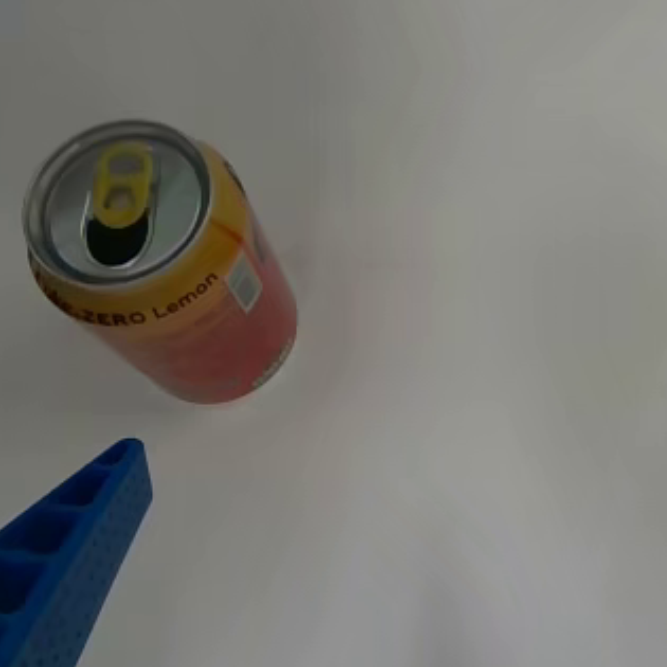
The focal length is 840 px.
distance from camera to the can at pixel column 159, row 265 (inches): 9.1
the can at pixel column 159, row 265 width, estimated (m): 0.063
